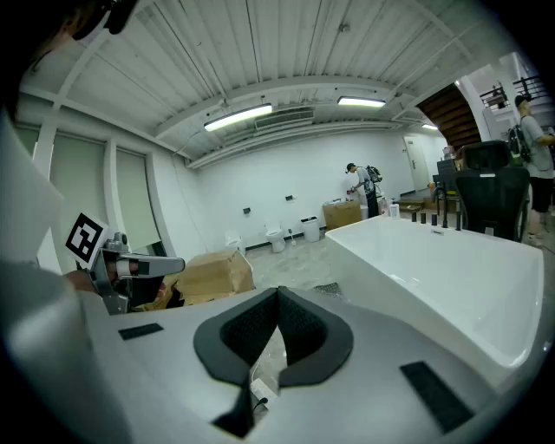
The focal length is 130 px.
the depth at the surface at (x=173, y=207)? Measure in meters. 2.07
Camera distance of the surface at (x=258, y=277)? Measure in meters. 1.86
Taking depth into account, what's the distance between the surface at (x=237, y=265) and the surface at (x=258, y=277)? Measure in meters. 0.89
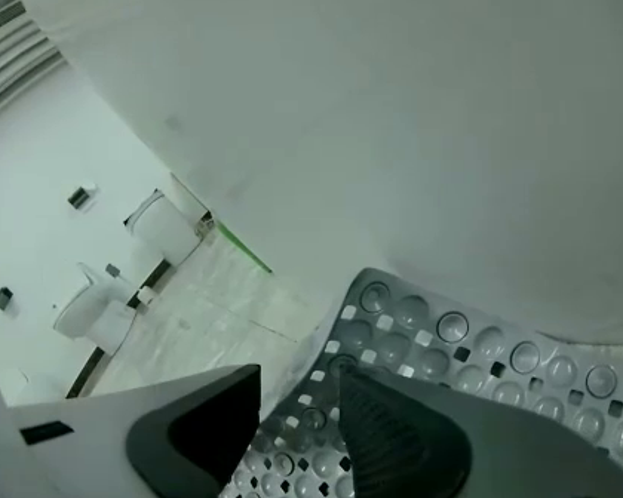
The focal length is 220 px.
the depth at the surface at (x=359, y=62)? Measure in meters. 0.06
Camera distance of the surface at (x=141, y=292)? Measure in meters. 1.29
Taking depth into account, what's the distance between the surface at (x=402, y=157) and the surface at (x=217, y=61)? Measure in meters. 0.09
